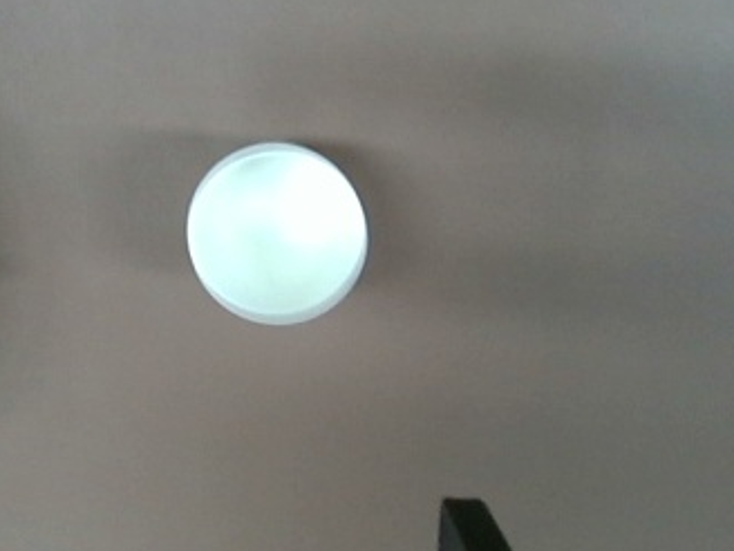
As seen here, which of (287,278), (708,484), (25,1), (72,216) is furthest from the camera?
(708,484)

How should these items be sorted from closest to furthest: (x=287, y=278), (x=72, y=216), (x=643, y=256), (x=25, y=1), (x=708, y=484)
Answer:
1. (x=287, y=278)
2. (x=25, y=1)
3. (x=72, y=216)
4. (x=643, y=256)
5. (x=708, y=484)

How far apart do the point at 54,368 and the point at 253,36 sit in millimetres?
213

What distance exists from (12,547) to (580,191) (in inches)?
14.99

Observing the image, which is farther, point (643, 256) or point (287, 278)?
point (643, 256)

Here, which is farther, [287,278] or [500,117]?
[500,117]

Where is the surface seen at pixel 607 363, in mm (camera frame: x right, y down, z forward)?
(127, 47, 495)

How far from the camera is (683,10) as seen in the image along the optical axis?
17.42 inches

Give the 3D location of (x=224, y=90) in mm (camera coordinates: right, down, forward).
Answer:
(-73, -94, 433)

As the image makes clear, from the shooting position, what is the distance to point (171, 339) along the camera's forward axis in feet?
1.542

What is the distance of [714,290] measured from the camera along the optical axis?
0.487 metres

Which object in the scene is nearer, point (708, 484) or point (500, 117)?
point (500, 117)

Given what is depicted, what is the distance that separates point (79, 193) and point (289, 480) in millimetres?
200

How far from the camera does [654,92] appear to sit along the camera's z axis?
1.487 ft

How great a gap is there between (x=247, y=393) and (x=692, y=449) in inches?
9.73

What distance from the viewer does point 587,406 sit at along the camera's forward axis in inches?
19.74

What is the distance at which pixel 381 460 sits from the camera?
501mm

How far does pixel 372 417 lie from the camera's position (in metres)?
0.493

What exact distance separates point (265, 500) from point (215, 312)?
11.6cm

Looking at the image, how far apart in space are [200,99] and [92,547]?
0.889 feet

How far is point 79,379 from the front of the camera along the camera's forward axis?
472mm

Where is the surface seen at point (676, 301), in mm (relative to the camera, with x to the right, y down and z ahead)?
(161, 13, 488)

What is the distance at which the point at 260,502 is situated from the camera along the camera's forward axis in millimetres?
503
